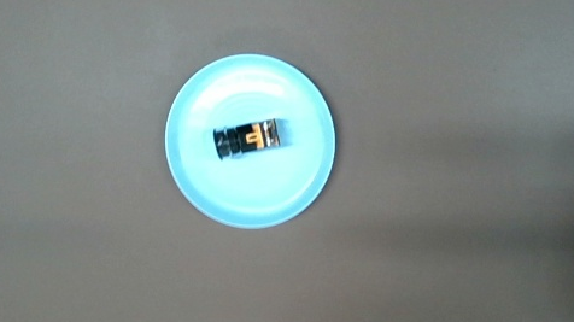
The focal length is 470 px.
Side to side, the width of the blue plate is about 18 cm.
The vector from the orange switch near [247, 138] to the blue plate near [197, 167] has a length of 8 cm.
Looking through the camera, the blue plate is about 52 cm away.
